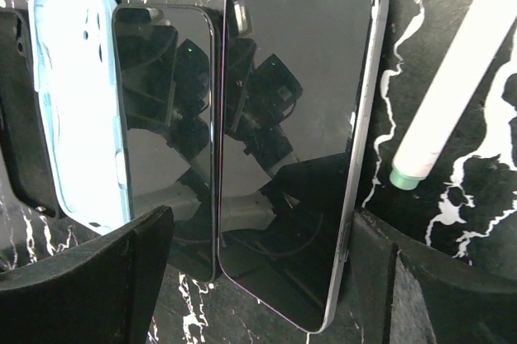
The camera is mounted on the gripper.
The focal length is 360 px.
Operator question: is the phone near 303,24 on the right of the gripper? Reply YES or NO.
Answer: YES
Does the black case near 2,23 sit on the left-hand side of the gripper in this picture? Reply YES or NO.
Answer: YES
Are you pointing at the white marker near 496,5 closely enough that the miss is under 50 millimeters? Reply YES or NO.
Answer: NO
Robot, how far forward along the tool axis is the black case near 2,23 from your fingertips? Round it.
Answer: 17 centimeters.
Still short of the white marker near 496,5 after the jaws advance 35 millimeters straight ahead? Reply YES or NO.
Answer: NO
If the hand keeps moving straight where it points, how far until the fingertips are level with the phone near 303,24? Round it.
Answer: Estimated 4 centimeters.
